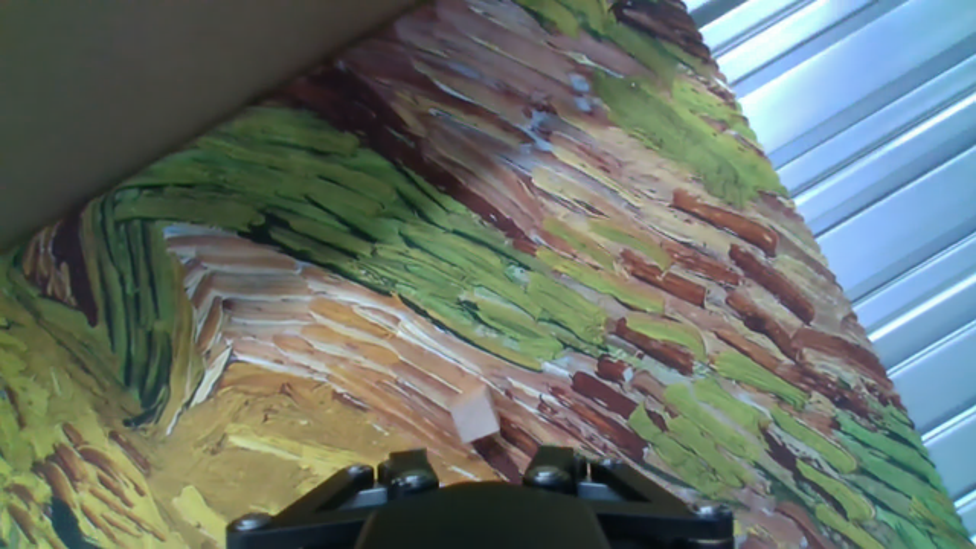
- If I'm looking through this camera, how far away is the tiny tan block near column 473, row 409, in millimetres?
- 334 millimetres
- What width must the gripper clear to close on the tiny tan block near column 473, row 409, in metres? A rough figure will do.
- 0.02 metres
